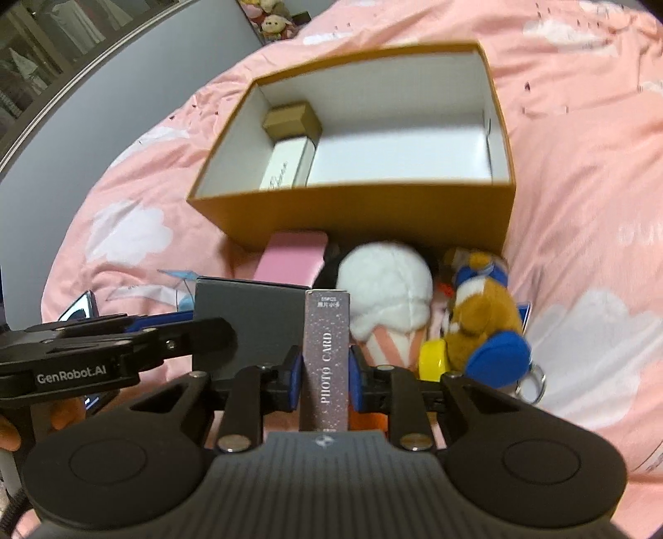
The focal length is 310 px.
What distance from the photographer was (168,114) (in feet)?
4.310

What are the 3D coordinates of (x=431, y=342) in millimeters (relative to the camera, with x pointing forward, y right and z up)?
(221, 80, -48)

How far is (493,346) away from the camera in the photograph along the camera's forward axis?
16.2 cm

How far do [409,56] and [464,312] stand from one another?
0.296 meters

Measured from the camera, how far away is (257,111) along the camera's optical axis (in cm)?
37.7

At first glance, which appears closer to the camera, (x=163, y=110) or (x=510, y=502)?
(x=510, y=502)

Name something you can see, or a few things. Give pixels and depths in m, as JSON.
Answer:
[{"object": "pink box", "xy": [290, 259], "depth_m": 0.285}, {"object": "white box", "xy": [286, 163], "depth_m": 0.383}, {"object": "phone", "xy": [78, 309], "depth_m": 0.286}, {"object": "open orange box", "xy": [373, 215], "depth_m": 0.248}, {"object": "dark grey box", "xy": [248, 315], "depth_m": 0.175}, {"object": "small brown box", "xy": [292, 120], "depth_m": 0.373}]

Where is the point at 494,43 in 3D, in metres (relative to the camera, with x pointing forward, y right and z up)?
(0.356, 0.290, 0.402)

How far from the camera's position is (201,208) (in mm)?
300

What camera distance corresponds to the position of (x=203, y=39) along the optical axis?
132.6 cm

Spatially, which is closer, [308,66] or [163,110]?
[308,66]

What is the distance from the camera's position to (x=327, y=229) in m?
0.285

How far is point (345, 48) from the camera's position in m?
0.500

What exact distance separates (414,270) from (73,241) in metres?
0.452

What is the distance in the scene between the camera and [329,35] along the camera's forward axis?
1.905 ft

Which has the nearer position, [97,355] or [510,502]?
[510,502]

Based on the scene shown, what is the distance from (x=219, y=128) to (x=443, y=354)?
1.725 ft

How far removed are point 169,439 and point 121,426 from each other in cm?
1.3
